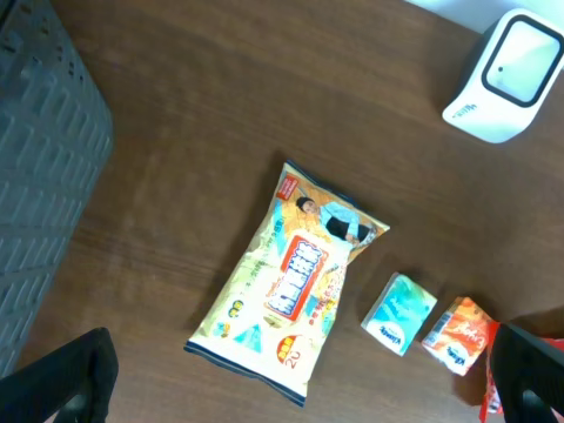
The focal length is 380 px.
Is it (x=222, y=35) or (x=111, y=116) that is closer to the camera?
(x=111, y=116)

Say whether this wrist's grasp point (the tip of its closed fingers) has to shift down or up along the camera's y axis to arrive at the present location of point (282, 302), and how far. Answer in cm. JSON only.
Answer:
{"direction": "down", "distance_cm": 6.1}

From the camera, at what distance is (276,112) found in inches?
17.90

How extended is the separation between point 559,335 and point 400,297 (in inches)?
9.31

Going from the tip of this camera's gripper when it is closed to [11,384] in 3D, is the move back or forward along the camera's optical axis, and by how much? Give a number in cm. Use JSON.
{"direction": "back", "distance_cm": 2.7}

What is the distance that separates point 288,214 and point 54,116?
0.725 feet

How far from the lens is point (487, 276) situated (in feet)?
1.508

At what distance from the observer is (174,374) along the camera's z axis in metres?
0.413

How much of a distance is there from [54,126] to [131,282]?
0.194 metres

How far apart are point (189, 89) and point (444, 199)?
1.096ft

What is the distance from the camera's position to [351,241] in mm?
403

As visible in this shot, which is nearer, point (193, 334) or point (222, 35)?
point (193, 334)

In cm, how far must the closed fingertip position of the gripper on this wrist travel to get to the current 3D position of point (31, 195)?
26.8

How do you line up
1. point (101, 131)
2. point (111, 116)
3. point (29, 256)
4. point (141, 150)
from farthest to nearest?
point (141, 150)
point (111, 116)
point (101, 131)
point (29, 256)

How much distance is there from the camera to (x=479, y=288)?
17.99 inches

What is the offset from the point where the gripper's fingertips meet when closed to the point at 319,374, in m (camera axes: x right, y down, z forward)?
(0.037, 0.150, 0.333)

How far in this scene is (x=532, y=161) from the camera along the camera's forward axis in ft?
1.587

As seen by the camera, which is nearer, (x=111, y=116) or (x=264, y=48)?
(x=111, y=116)

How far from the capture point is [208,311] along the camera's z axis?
42.2 centimetres

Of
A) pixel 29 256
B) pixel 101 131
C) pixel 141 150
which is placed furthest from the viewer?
pixel 141 150

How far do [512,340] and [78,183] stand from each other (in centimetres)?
38.2

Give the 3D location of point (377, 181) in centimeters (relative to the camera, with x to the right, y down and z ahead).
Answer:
(11.7, -3.6, 45.8)

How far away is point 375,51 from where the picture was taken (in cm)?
47.6

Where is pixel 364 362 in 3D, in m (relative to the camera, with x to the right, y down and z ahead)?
(0.096, 0.174, 0.434)

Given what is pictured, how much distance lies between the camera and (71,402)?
0.084 meters

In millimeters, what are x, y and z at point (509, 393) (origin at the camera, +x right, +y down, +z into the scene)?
(53, 42, 85)

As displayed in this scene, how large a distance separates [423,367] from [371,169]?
0.798 ft
